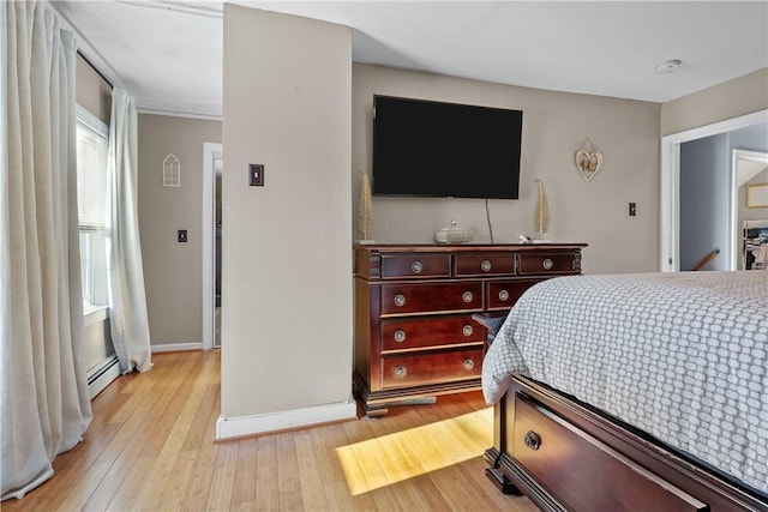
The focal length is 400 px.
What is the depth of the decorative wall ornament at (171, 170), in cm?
362.3
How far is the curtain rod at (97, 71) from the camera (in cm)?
271.0
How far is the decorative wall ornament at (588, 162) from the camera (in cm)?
327.3
